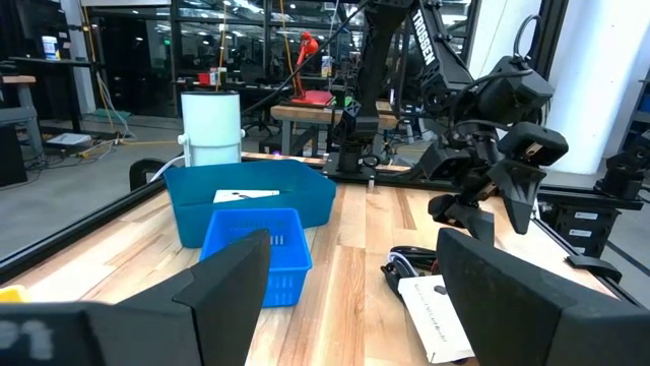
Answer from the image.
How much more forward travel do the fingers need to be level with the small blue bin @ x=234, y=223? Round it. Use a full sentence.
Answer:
The approach depth from the fingertips to the small blue bin @ x=234, y=223 is about 31 cm.
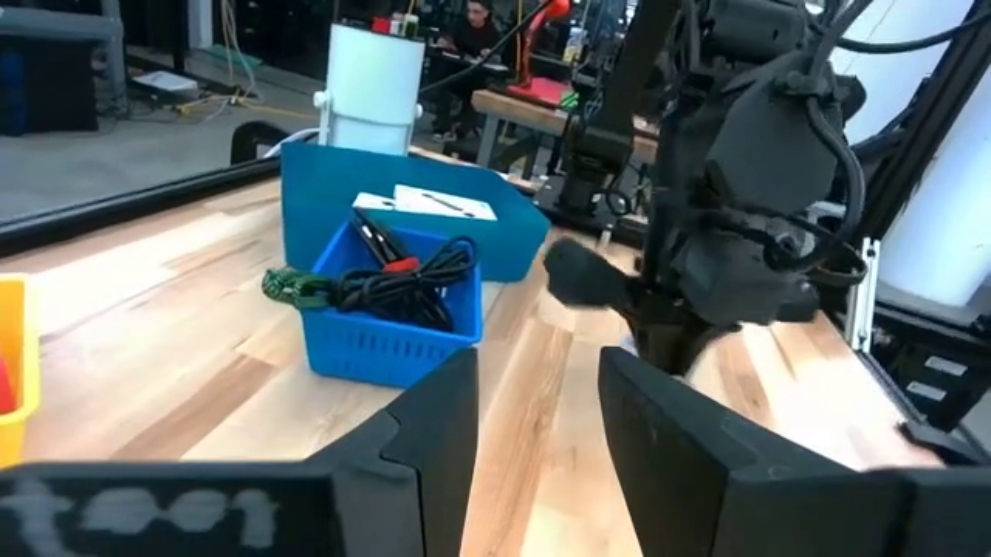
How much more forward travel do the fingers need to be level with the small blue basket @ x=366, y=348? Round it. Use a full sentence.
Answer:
The approach depth from the fingertips to the small blue basket @ x=366, y=348 is about 18 cm.
